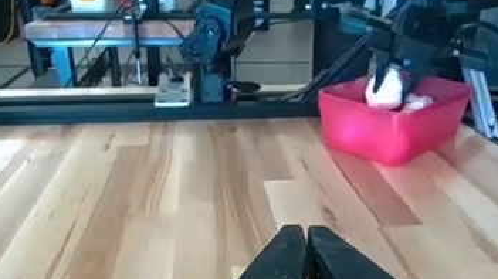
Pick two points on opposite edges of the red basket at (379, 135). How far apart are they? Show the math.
Physical size ≈ 16.7 cm
Edge pixels: (323, 123), (460, 120)
Apparent size = √((460 - 323)² + (123 - 120)²) = 137 px
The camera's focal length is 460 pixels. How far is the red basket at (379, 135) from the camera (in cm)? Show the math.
Distance from the camera = focal length · physical size / apparent size = 460 · 16.7 / 137 = 56.1 cm
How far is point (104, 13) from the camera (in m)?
1.679
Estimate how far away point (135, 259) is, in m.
0.359
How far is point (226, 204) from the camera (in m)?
0.439
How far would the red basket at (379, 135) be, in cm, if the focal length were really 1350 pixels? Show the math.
Distance from the camera = focal length · physical size / apparent size = 1350 · 16.7 / 137 = 164.6 cm
